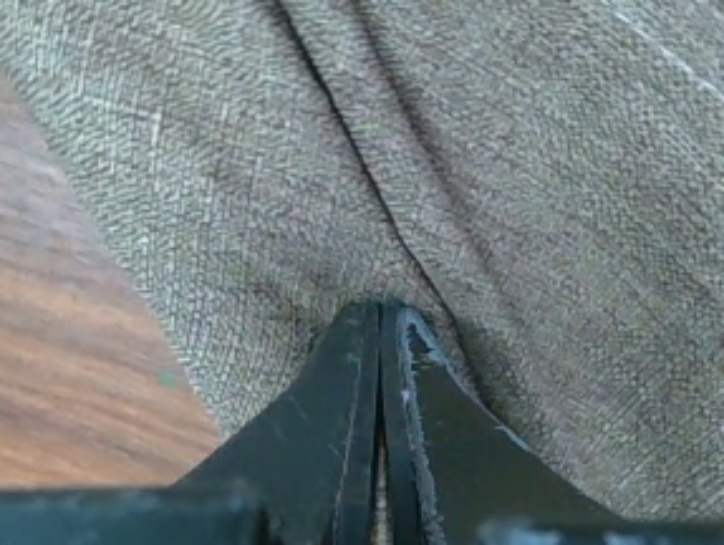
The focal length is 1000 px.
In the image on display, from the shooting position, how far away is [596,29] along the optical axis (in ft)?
0.408

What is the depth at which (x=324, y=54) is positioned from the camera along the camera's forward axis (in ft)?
0.427

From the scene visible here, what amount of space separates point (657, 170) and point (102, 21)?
76 mm

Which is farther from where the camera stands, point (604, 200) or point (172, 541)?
point (604, 200)

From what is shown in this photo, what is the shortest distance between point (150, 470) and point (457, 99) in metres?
0.091

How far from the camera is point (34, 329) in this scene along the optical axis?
0.172 meters

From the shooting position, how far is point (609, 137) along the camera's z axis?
0.425ft

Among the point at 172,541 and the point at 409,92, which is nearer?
the point at 172,541

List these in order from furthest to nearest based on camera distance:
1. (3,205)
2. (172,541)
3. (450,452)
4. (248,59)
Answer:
(3,205) > (248,59) > (450,452) > (172,541)

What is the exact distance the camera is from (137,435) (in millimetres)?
178

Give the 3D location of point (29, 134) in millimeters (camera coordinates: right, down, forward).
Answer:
(-52, -22, 156)

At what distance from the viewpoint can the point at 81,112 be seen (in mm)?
137

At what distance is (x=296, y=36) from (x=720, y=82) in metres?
0.055

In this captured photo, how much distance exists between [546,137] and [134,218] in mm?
59

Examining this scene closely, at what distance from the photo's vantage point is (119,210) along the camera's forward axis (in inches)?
5.59

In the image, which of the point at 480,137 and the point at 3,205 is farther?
the point at 3,205

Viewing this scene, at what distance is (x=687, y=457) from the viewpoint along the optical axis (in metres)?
0.144

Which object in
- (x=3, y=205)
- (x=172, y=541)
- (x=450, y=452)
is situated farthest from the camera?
(x=3, y=205)

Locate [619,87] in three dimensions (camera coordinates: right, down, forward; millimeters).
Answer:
(33, -24, 126)

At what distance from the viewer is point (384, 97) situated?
0.132 metres

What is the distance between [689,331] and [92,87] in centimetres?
8.9

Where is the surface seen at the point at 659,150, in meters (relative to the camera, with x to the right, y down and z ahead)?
(0.039, -0.016, 0.128)
